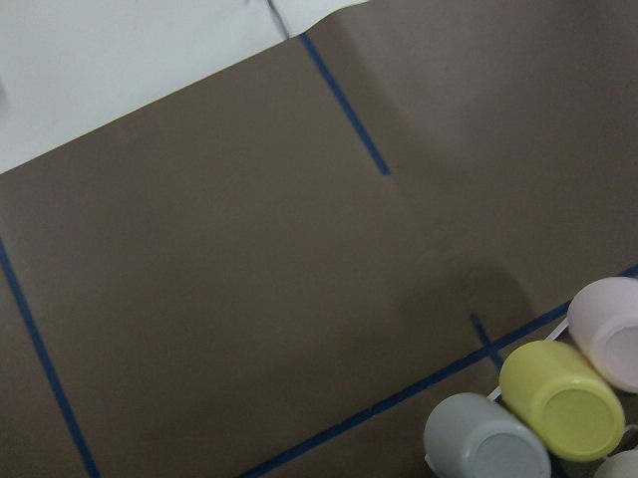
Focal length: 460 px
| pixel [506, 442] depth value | 29.3 cm |
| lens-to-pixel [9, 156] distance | 53.5 cm |
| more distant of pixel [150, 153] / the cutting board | Can't see any cutting board |
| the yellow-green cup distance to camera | 30.2 cm |
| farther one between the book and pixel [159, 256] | Can't see any book |
